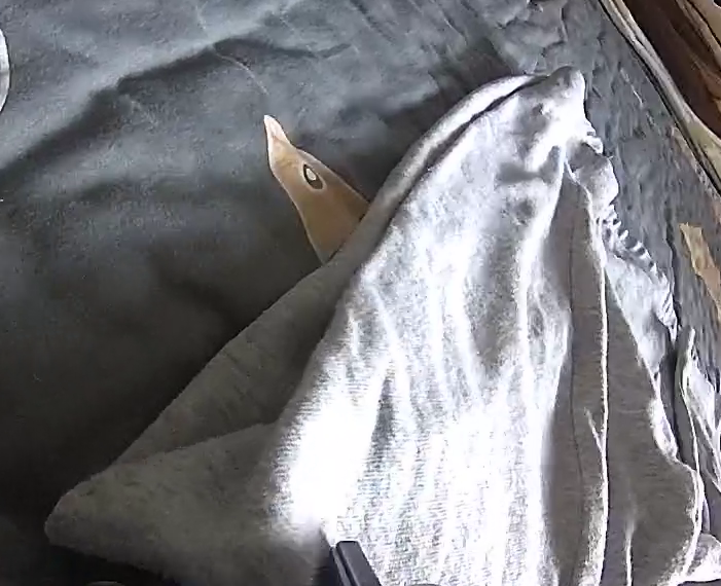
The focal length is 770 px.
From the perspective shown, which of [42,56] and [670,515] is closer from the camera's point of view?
[42,56]

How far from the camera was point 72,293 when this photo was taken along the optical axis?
0.516 ft

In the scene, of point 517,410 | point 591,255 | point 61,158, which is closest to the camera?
point 61,158

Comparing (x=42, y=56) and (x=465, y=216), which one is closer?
(x=42, y=56)

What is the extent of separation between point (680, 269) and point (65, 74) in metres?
0.675

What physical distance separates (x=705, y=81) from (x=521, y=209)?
4.029 feet

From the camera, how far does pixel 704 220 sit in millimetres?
1082

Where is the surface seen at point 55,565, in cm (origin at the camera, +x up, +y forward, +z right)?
(-4.9, 12.6, -5.5)

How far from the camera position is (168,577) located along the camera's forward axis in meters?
0.119

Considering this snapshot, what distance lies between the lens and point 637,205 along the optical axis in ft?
2.215

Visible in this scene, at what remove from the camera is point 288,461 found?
0.145 meters

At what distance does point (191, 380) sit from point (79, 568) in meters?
0.054

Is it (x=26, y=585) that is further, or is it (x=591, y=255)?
(x=591, y=255)

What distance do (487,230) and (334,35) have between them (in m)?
0.106

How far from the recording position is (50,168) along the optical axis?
0.168 meters

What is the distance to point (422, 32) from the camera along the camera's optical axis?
0.412m

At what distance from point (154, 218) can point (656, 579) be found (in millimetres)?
218

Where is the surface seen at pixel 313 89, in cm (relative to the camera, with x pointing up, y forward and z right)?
(7.7, 28.3, -1.7)

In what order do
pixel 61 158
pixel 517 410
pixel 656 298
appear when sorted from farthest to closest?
1. pixel 656 298
2. pixel 517 410
3. pixel 61 158

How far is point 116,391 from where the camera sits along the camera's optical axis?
0.510 feet

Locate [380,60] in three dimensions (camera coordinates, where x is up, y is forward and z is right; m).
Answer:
(0.108, 0.346, 0.011)

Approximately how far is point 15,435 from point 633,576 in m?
0.227

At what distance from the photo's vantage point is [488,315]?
0.268 meters
